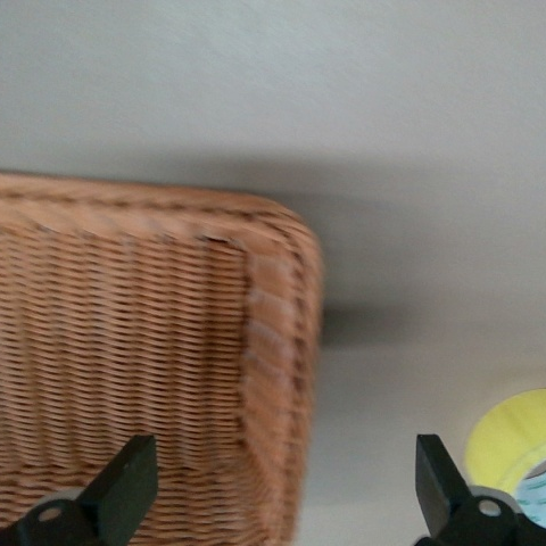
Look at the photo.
For moving the tape to the brown basket at pixel (118, 312), state the direction in the image: up or down. Answer: up
If the tape were picked up and set down at the brown basket at pixel (118, 312), which way would it have moved across the image: left or right? Answer: left
